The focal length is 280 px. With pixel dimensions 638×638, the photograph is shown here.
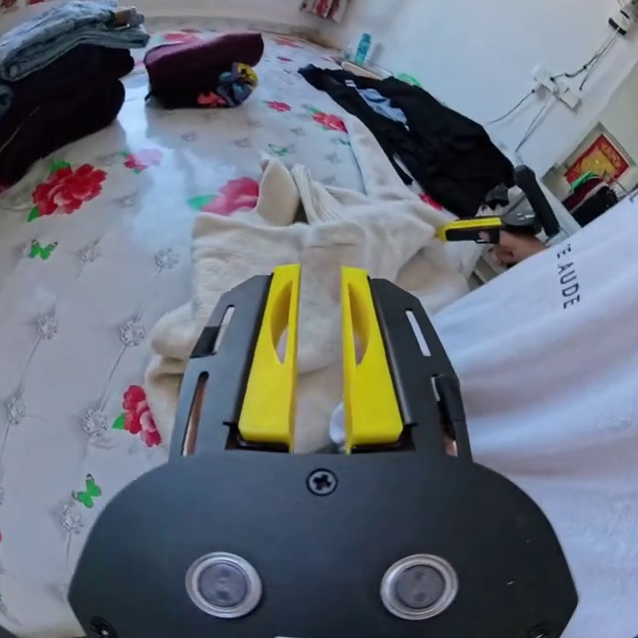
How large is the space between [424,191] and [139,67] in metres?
1.12

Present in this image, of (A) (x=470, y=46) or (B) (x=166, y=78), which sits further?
(A) (x=470, y=46)

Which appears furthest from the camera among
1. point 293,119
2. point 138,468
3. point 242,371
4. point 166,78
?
point 293,119

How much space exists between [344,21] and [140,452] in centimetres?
265.5

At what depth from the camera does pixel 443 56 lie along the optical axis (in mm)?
1152

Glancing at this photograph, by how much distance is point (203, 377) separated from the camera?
79 mm

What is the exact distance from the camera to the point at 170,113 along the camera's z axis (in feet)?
1.74

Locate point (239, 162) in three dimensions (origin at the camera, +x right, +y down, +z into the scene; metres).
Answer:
(-0.178, -0.331, 0.521)

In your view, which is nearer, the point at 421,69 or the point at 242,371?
the point at 242,371

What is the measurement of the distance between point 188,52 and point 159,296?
0.64 metres

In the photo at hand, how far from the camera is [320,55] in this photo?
4.062 feet

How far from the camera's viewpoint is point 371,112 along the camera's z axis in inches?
33.15

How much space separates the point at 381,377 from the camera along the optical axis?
79 millimetres

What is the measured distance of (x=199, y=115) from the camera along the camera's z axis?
21.98 inches

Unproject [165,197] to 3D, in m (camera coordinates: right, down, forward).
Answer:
(-0.282, -0.209, 0.424)

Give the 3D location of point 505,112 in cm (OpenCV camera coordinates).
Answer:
(119.6, -125.0, 116.7)

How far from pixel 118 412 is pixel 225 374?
303 mm

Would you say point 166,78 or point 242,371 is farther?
point 166,78

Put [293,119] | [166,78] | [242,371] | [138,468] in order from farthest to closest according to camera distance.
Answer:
[293,119] > [166,78] > [138,468] > [242,371]

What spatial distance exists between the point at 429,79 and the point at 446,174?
1305 millimetres

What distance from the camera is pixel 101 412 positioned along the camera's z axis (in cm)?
26.3

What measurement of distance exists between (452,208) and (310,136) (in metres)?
0.47

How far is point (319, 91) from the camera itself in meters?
0.88
